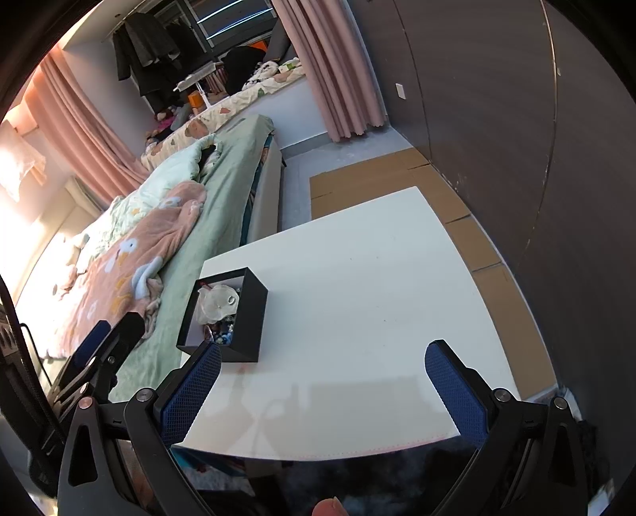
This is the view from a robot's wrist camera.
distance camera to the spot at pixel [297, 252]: 39 centimeters
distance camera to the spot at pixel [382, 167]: 122 centimeters
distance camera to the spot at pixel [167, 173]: 81 centimeters
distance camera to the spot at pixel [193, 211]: 64 centimeters
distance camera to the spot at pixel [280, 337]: 31 centimeters
